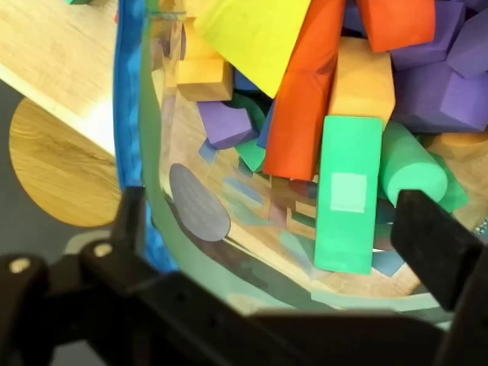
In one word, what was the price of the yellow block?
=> Unknown
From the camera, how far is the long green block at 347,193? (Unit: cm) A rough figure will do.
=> approximately 30 cm
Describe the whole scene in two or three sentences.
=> A clear container with a blue strip along one side holds a jumble of coloured blocks in green, orange, red, purple, yellow and blue. It rests on a light wooden surface, with a round wooden object off to the left. Dark gripper parts reach in from the bottom of the view.
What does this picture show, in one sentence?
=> It shows a close view from above of colourful blocks in a transparent container, with a black gripper in the foreground.
